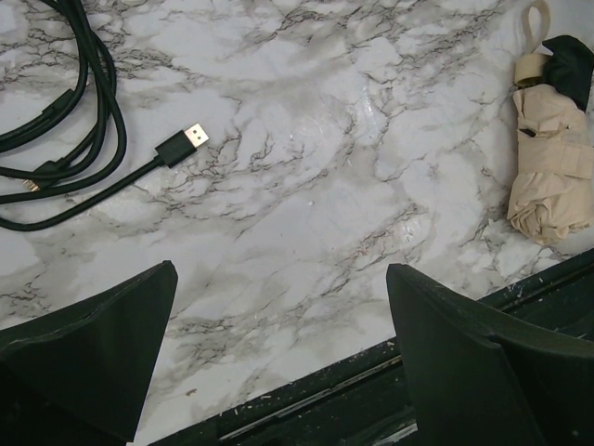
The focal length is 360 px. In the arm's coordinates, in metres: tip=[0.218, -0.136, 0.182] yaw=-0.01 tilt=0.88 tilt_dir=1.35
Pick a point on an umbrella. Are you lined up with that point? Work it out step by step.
Umbrella: at (551, 199)
Spot straight below the gripper: (242, 245)
Offset right in the picture ≈ 0.269 m
Offset up in the picture ≈ 0.041 m
Picture right, in the arm's axes = (cos(yaw), sin(yaw)) = (cos(-0.01), sin(-0.01)) = (1.000, -0.010)
Picture up, in the arm's axes = (-sin(yaw), cos(yaw)) = (0.010, 1.000)
Move = offset right · picture right + offset up · picture up = 0.269 · (1.000, -0.010) + 0.041 · (0.010, 1.000) = (0.269, 0.038) m
New position = tip + move = (0.218, -0.136) + (0.269, 0.038) = (0.487, -0.098) m
Length of the move = √(0.269² + 0.038²) = 0.272 m
Lined up (within 0.02 m)? 0.272 ≥ 0.02, so no
